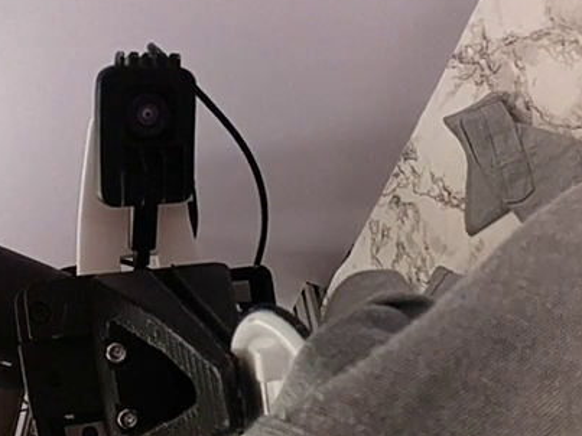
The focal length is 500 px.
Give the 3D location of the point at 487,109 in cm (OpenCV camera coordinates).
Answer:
(15.5, -8.6, 36.6)

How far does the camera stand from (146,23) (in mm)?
536

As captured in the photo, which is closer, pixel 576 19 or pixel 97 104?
pixel 97 104

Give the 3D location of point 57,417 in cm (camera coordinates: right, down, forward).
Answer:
(-8.3, 7.0, 15.3)

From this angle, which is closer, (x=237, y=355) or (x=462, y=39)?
(x=237, y=355)

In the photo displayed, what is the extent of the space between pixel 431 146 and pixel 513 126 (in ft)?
0.52

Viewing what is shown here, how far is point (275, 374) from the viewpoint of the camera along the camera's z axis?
3.58 inches

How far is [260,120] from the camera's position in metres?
0.60

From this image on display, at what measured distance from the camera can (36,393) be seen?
150 mm

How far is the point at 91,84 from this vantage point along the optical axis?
0.56 metres

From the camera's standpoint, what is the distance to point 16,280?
0.702 ft

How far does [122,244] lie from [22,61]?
483 millimetres

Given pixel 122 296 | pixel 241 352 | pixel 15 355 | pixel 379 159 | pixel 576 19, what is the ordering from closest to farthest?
pixel 241 352
pixel 122 296
pixel 15 355
pixel 576 19
pixel 379 159

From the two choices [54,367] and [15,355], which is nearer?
[54,367]

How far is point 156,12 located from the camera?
53.3 centimetres

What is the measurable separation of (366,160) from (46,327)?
0.52 metres

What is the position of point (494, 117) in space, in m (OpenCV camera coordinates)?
(0.154, -0.076, 0.351)

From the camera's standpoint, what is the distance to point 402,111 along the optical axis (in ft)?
1.99

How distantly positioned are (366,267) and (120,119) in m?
0.41

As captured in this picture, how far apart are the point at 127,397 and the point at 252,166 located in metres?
0.48

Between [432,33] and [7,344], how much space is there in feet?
1.83

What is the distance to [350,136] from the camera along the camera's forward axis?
61.6 cm

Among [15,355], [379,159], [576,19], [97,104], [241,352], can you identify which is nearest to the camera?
[241,352]
